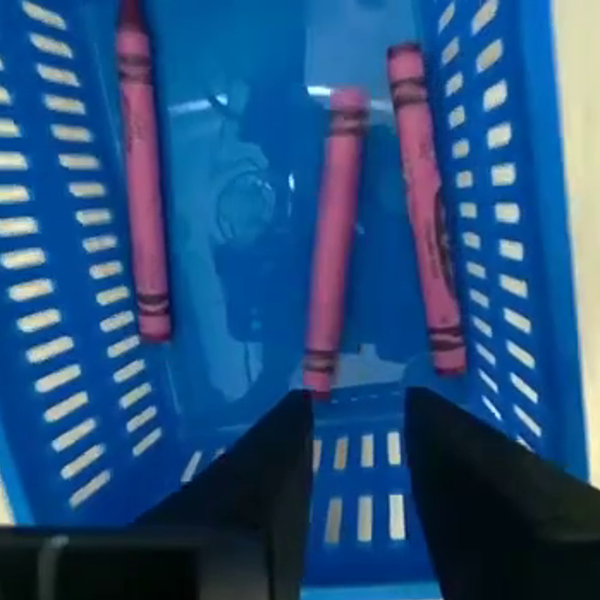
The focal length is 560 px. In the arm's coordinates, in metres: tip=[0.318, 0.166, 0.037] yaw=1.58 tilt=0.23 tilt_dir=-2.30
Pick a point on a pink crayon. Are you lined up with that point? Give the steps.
Pink crayon: pixel (406, 59)
Spot straight below the gripper: (380, 348)
Gap right in the picture: about 0.005 m
Gap up in the picture: about 0.072 m
Picture right, in the arm's axes = (cos(yaw), sin(yaw)) = (cos(1.58), sin(1.58)) = (-0.009, 1.000)
Picture up, in the arm's axes = (-sin(yaw), cos(yaw)) = (-1.000, -0.009)
Move = gap right * picture right + gap up * picture up = 0.005 * (-0.009, 1.000) + 0.072 * (-1.000, -0.009) = (-0.072, 0.004) m
New position = tip + move = (0.318, 0.166) + (-0.072, 0.004) = (0.246, 0.170) m
Distance to move = sqrt((-0.072)^2 + 0.004^2) = 0.072 m
Lined up (within 0.02 m)? 0.072 >= 0.02, so no
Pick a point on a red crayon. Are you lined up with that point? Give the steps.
Red crayon: pixel (134, 50)
Spot straight below the gripper: (380, 348)
Gap right in the picture: about -0.062 m
Gap up in the picture: about 0.076 m
Picture right, in the arm's axes = (cos(yaw), sin(yaw)) = (cos(1.58), sin(1.58)) = (-0.009, 1.000)
Picture up, in the arm's axes = (-sin(yaw), cos(yaw)) = (-1.000, -0.009)
Move = gap right * picture right + gap up * picture up = -0.062 * (-0.009, 1.000) + 0.076 * (-1.000, -0.009) = (-0.075, -0.063) m
New position = tip + move = (0.318, 0.166) + (-0.075, -0.063) = (0.243, 0.103) m
Distance to move = sqrt((-0.075)^2 + (-0.063)^2) = 0.098 m
Lined up (within 0.02 m)? 0.098 >= 0.02, so no
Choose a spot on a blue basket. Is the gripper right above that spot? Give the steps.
Blue basket: pixel (116, 411)
Spot straight below the gripper: (380, 348)
Gap right in the picture: about -0.066 m
Gap up in the picture: about -0.013 m
Picture right, in the arm's axes = (cos(yaw), sin(yaw)) = (cos(1.58), sin(1.58)) = (-0.009, 1.000)
Picture up, in the arm's axes = (-sin(yaw), cos(yaw)) = (-1.000, -0.009)
Move = gap right * picture right + gap up * picture up = -0.066 * (-0.009, 1.000) + (-0.013) * (-1.000, -0.009) = (0.014, -0.066) m
New position = tip + move = (0.318, 0.166) + (0.014, -0.066) = (0.332, 0.100) m
Distance to move = sqrt(0.014^2 + (-0.066)^2) = 0.067 m
Lined up (within 0.02 m)? 0.067 >= 0.02, so no
